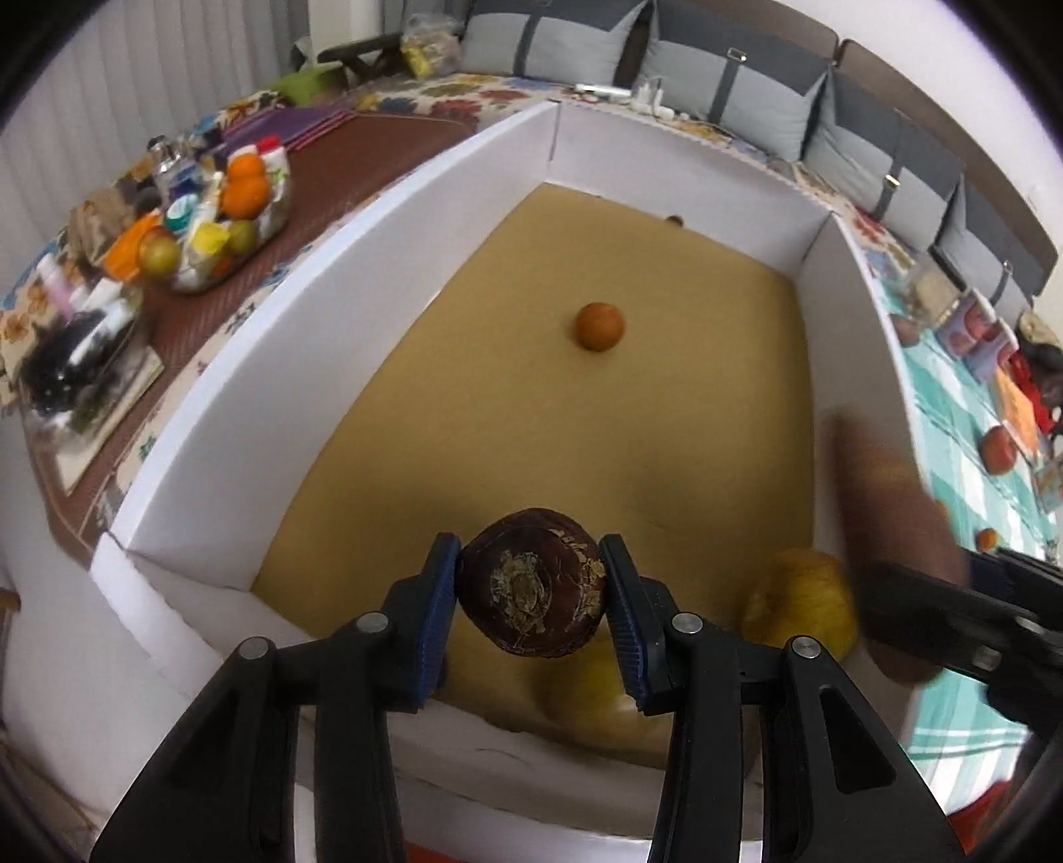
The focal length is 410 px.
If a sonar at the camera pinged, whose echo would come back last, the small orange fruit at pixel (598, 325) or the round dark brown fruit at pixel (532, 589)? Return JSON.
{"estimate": "the small orange fruit"}
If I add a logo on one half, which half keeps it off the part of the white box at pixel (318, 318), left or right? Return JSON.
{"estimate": "right"}
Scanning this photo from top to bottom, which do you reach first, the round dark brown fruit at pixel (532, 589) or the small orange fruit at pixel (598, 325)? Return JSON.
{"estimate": "the small orange fruit"}
